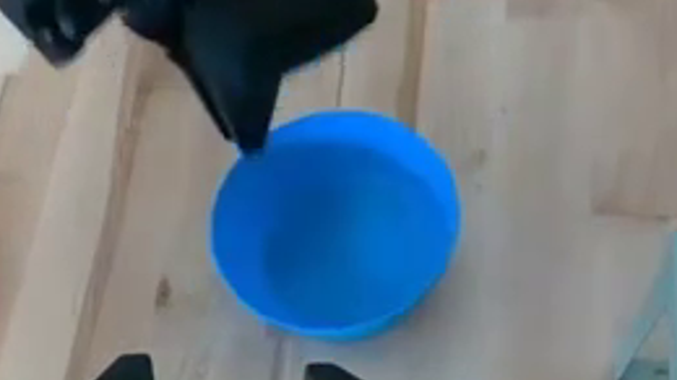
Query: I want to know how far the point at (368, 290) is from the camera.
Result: 44.4 cm
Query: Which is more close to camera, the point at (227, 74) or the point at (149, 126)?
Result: the point at (227, 74)
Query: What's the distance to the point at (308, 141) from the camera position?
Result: 45.6 cm
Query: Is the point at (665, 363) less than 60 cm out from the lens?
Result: yes
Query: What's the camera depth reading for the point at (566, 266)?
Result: 43.8 cm
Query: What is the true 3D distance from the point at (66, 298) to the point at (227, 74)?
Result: 23.2 cm
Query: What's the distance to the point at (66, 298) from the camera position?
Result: 46.7 cm
